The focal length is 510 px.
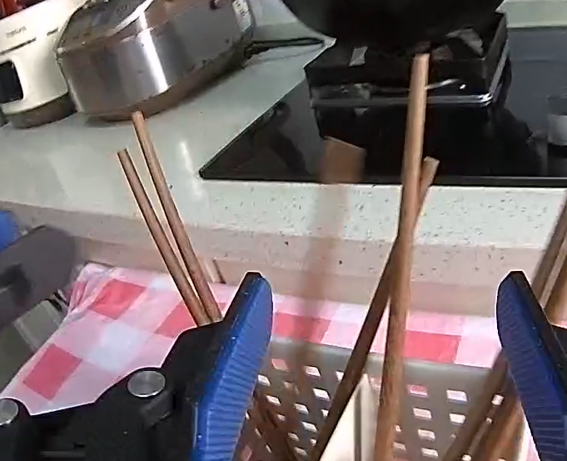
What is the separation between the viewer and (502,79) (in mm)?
537

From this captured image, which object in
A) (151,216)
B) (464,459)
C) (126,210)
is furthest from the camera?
(126,210)

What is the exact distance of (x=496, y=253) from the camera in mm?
325

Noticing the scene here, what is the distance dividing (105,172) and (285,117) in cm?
24.1

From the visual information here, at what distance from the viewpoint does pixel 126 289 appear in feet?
1.867

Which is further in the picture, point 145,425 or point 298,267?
point 298,267

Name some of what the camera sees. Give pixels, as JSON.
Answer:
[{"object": "tall chopstick", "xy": [402, 242]}]

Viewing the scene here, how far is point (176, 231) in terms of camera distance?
0.229 m

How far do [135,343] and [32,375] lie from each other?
0.127 meters

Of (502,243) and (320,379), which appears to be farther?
(502,243)

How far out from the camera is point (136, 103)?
73.8 centimetres

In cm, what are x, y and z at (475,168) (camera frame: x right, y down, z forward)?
(15.9, -5.0, 40.3)

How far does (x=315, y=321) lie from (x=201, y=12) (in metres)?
0.528

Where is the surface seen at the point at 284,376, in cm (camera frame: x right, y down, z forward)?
(-0.1, 7.1, 24.6)

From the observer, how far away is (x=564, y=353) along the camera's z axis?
0.086 m

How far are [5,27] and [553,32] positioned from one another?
0.960 metres

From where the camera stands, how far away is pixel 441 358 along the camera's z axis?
1.219 ft

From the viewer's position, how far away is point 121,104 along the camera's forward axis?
746 millimetres
